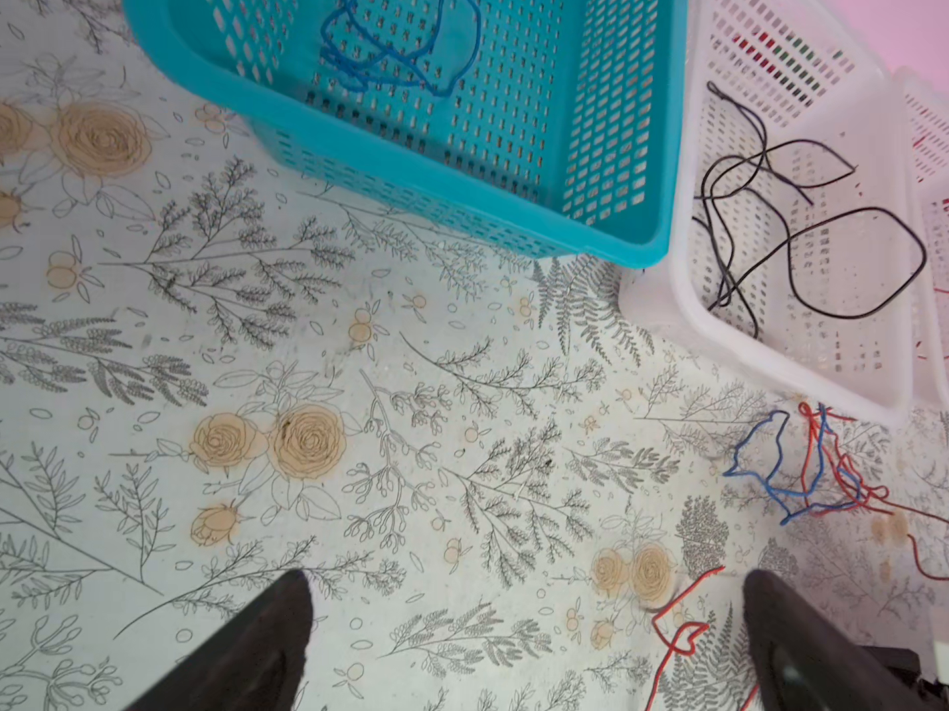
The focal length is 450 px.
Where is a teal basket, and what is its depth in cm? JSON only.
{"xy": [513, 125], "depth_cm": 35.0}
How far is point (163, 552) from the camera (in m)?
0.217
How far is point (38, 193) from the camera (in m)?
0.218
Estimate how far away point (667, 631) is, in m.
0.339
